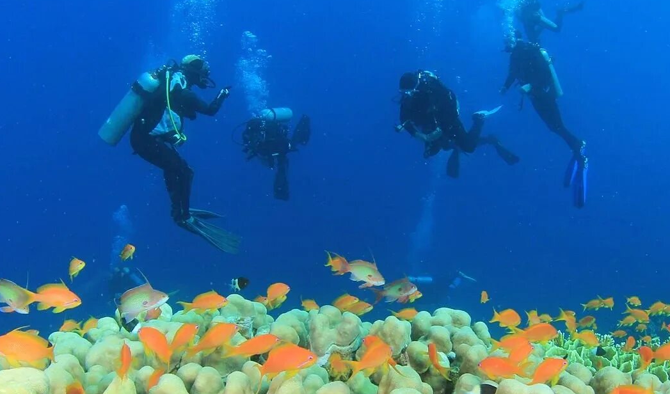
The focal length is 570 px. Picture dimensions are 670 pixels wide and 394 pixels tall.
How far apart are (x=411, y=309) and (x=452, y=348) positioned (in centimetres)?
133

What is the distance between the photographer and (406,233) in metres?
76.2

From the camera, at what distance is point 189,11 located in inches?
3002

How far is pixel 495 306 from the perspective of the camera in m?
38.8

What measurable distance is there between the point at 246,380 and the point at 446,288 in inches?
1689

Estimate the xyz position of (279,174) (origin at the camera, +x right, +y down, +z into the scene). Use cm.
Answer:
(-155, -59, 1620)

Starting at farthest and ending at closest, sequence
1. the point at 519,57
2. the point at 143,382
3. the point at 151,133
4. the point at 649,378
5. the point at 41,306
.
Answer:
the point at 519,57, the point at 151,133, the point at 41,306, the point at 649,378, the point at 143,382

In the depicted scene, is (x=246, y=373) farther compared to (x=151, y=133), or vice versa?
(x=151, y=133)

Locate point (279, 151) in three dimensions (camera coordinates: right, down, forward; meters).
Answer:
(-1.53, -1.20, 15.93)

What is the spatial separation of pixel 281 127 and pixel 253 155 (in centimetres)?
112

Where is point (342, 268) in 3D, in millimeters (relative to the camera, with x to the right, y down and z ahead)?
(79, 839, 6518)

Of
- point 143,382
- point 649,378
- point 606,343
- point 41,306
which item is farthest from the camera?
point 606,343

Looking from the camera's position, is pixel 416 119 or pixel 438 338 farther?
pixel 416 119

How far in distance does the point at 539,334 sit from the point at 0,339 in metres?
3.72

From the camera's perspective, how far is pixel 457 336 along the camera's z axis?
3933 millimetres

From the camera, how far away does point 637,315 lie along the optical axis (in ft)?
24.9

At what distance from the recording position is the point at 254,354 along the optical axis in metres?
3.68

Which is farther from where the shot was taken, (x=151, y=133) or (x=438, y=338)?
(x=151, y=133)

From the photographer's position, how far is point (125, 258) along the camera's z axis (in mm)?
6827

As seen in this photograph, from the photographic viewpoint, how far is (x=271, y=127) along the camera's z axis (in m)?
16.0

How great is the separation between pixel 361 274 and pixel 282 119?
10469 mm

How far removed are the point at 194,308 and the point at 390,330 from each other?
1589mm

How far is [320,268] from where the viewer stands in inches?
2082
